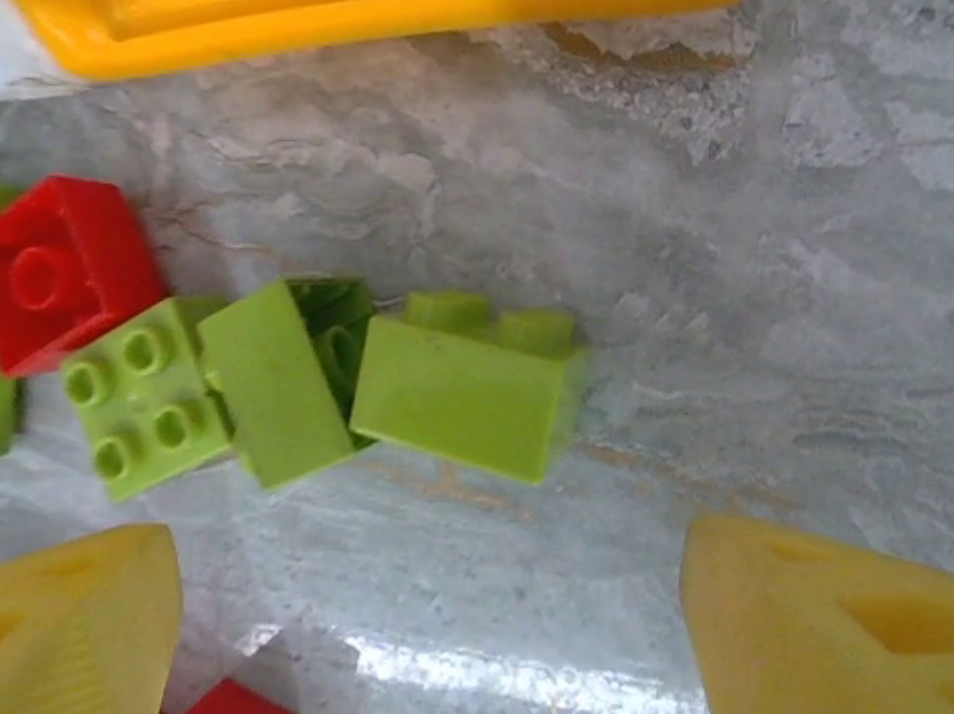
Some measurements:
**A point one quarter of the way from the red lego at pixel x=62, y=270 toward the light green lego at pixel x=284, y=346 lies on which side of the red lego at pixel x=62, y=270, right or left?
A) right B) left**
A

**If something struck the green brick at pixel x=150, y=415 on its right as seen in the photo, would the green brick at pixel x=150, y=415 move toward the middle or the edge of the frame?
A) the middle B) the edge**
B

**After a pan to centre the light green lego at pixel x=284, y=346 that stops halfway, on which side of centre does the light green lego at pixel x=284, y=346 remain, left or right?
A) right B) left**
B

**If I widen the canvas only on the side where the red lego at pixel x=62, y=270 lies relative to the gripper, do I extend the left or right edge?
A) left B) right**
A

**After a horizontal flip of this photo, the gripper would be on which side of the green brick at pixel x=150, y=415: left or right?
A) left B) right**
A

